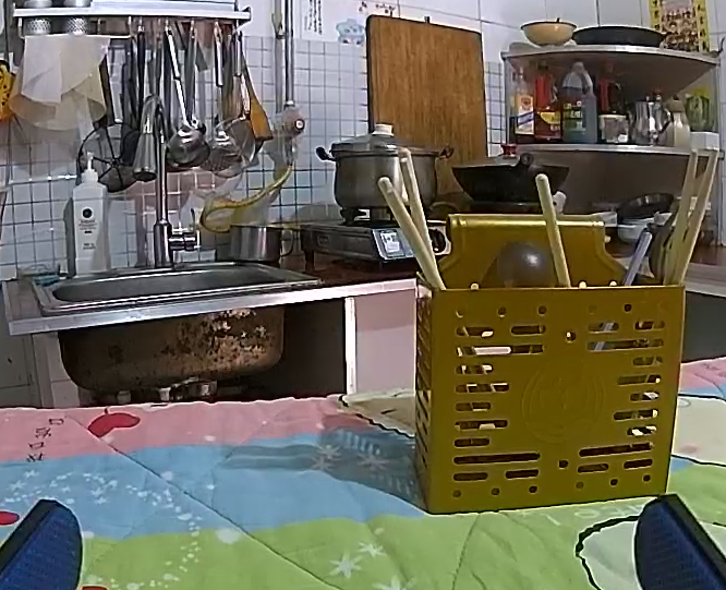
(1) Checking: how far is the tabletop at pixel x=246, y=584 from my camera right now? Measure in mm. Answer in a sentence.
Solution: In camera coordinates, the tabletop at pixel x=246, y=584 has a depth of 295 mm.
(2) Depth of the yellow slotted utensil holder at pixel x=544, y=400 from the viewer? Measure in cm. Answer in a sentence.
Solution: The distance from the camera to the yellow slotted utensil holder at pixel x=544, y=400 is 36.9 cm.
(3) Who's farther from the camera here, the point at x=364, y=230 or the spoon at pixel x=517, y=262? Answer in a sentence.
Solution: Ranking the point at x=364, y=230 and the spoon at pixel x=517, y=262 by depth, the farther comes out as the point at x=364, y=230.
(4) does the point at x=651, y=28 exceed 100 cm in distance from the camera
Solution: yes
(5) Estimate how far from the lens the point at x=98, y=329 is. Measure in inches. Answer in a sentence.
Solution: The distance between the lens and the point at x=98, y=329 is 44.9 in.
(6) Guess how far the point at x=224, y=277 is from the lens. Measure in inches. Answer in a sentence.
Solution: The distance from the camera to the point at x=224, y=277 is 55.4 in.
